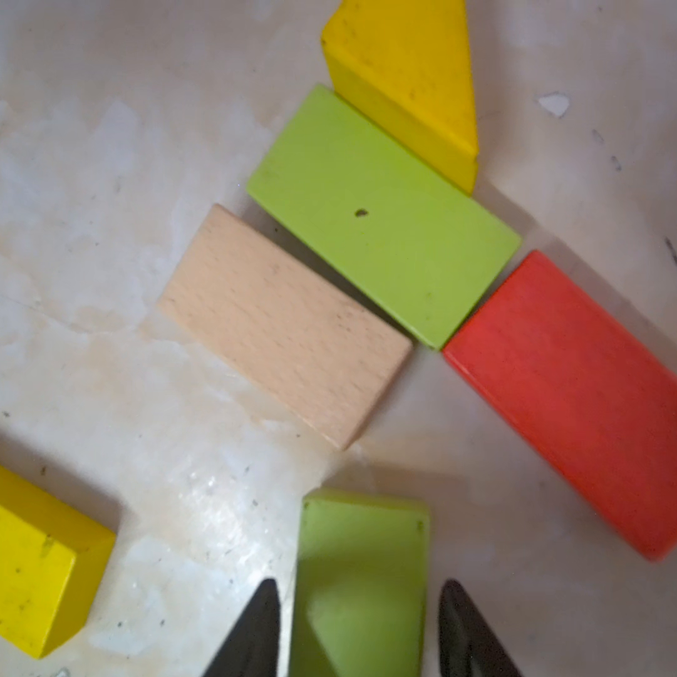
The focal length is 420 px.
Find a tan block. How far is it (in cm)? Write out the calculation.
Position in the image: (284, 326)
Edge pixels: (182, 258), (381, 398)
Apparent size = √((381 - 182)² + (398 - 258)²) = 243 px
Actual size ≈ 6.0 cm
Depth = focal length × actual size / apparent size = 420 × 6.0 / 243 = 10.4 cm
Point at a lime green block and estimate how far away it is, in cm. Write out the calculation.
Position in the image: (381, 215)
Edge pixels: (278, 137), (481, 298)
Apparent size = √((481 - 278)² + (298 - 137)²) = 259 px
Actual size ≈ 6.1 cm
Depth = focal length × actual size / apparent size = 420 × 6.1 / 259 = 9.9 cm
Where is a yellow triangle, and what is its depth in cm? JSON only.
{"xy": [407, 84], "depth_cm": 8.3}
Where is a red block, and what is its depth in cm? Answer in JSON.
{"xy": [596, 397], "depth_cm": 8.9}
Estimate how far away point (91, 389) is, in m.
0.127
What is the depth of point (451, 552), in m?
0.107
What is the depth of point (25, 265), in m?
0.132
